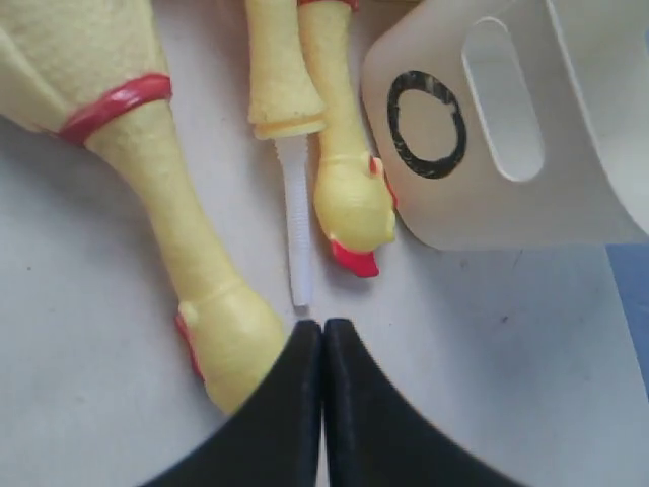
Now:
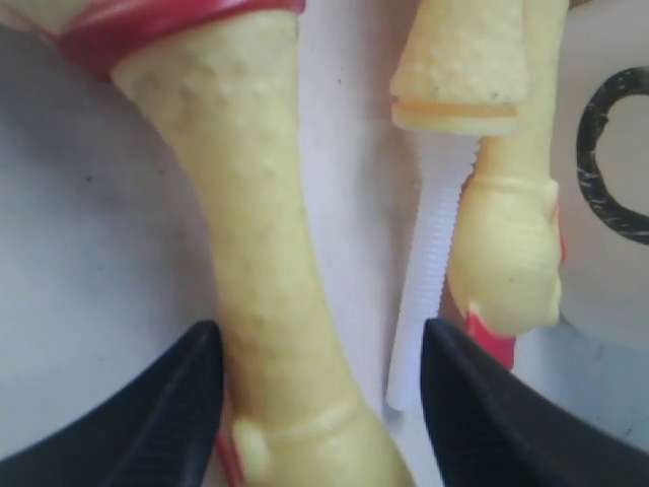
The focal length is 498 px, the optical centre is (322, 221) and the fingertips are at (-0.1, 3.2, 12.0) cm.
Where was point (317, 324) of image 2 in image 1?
[210, 245]
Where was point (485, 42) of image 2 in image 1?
[284, 85]
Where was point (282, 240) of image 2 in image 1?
[181, 206]
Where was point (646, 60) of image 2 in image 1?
[407, 68]
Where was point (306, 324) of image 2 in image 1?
[202, 245]
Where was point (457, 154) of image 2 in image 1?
[295, 147]
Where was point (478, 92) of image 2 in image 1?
[287, 113]
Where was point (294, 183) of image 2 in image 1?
[183, 176]
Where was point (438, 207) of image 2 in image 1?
[293, 180]
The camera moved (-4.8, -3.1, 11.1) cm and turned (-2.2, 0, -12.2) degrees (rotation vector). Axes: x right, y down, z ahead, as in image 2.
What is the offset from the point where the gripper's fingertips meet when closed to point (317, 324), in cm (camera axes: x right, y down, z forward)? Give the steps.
Same point in image 1: (210, 245)
Lens distortion: small
With the camera's turn undone = (210, 245) rotated by (2.2, 0, 12.2) degrees = (210, 202)
Disparity in y = 202 - 324 = -122 px
Pixels from centre = 202 - 221 = -19 px
Depth = (focal length · move down - pixels from centre · move ahead) / disparity = (498 · (-3.1) - (-19) · 11.1) / (-122) = (-1543.8 - (-210.9)) / (-122) = -1332.9 / (-122) = 10.9 cm
Right of the camera = (x - centre x) · depth / focal length = (317 - 322) · 10.9 / 498 = -0.1 cm
Down from the camera = (y - centre y) · depth / focal length = (324 - 221) · 10.9 / 498 = 2.3 cm
Offset = (right, down, depth) - fingertips = (-0.1, 2.3, 10.9) - (-0.1, 3.2, 12.0) = (0.0, -0.9, -1.1) cm
Is that point where the fingertips would close? maybe
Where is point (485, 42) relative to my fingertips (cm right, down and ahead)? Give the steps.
Same point in image 1: (284, 85)
Lens distortion: small
With the camera's turn undone = (284, 85) rotated by (2.2, 0, 12.2) degrees = (316, 59)
Disparity in x = 316 - 485 = -169 px
Pixels from centre = 316 - 322 = -6 px
Depth = (focal length · move right - pixels from centre · move ahead) / disparity = (498 · (-4.8) - (-6) · 11.1) / (-169) = (-2390.4 - (-66.6)) / (-169) = -2323.8 / (-169) = 13.8 cm
Right of the camera = (x - centre x) · depth / focal length = (485 - 322) · 13.8 / 498 = 4.5 cm
Down from the camera = (y - centre y) · depth / focal length = (42 - 221) · 13.8 / 498 = -5.0 cm
Offset = (right, down, depth) - fingertips = (4.5, -5.0, 13.8) - (-0.1, 3.2, 12.0) = (4.6, -8.2, 1.8) cm
Is that point where the fingertips would close? no
